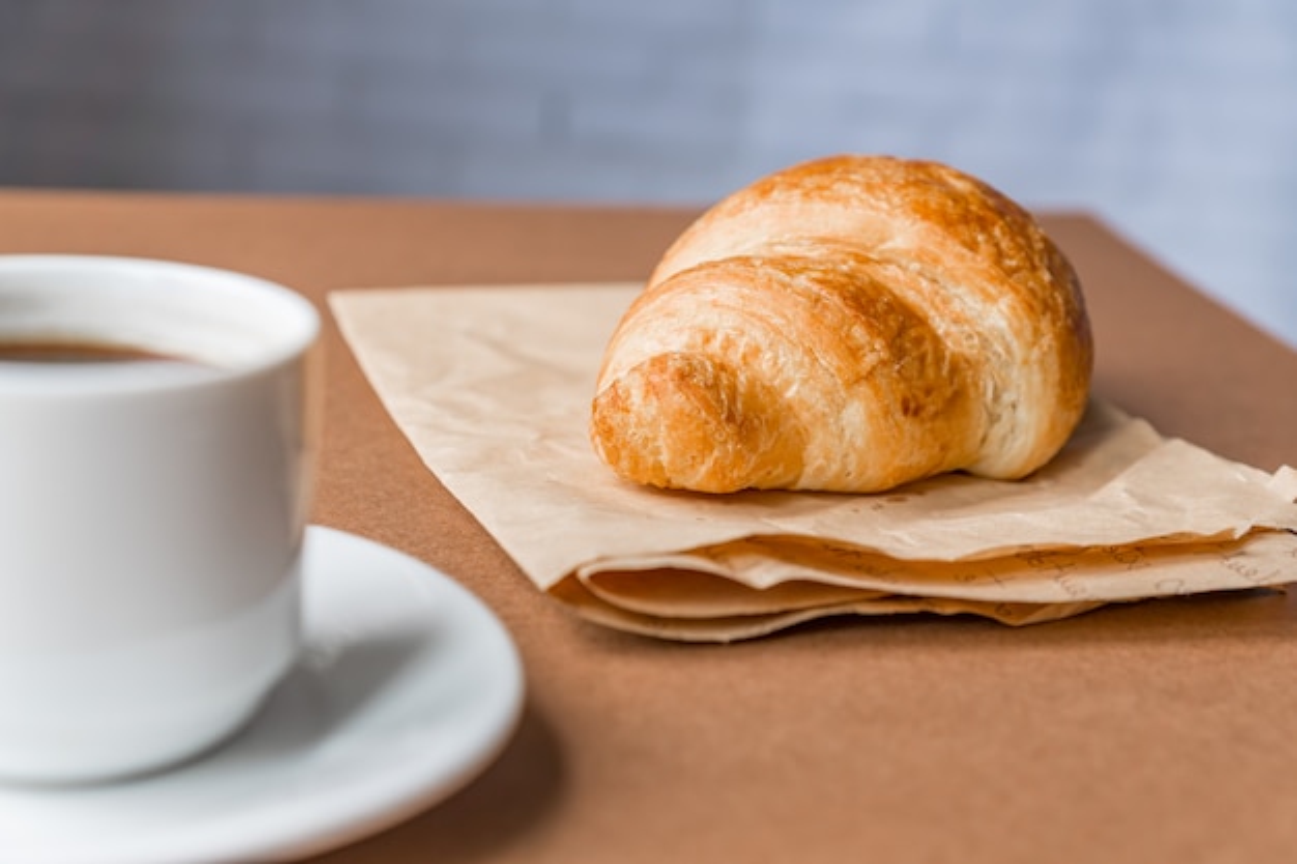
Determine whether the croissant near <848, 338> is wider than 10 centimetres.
No

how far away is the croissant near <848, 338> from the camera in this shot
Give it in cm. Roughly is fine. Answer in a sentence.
The croissant near <848, 338> appears at a camera distance of 60 centimetres.

